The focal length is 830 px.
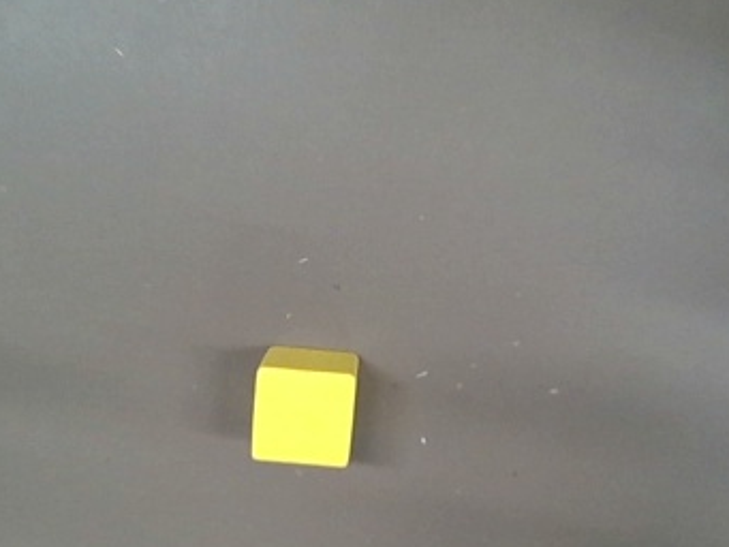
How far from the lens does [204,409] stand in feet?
1.506

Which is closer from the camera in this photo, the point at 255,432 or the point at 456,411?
the point at 255,432

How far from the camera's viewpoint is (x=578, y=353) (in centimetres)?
45.0

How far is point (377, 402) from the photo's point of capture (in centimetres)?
45.6

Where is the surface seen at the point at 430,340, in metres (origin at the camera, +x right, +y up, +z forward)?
(0.036, -0.037, 0.451)

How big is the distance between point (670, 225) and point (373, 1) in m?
0.193

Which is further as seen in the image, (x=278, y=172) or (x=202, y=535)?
(x=202, y=535)

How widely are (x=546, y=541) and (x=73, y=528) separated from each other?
0.275 metres

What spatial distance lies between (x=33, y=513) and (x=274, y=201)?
231 millimetres

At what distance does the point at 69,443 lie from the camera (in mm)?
463

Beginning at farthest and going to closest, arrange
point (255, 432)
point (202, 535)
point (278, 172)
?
point (202, 535)
point (278, 172)
point (255, 432)

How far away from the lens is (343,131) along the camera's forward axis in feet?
1.431

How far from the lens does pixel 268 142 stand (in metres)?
0.438

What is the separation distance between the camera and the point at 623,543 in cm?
46.5

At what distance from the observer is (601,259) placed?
443 mm

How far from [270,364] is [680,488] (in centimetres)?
24.4

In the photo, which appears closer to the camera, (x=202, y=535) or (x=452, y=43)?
(x=452, y=43)

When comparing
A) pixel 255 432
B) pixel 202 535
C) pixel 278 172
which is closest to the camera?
pixel 255 432

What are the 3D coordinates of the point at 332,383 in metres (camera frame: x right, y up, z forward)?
(-0.016, -0.055, 0.406)

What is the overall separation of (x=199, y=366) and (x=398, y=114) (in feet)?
0.567

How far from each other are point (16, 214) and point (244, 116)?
134 millimetres

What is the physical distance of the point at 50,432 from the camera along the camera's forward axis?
46.2 cm

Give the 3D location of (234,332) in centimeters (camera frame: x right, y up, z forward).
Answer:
(-7.1, -3.3, 45.2)
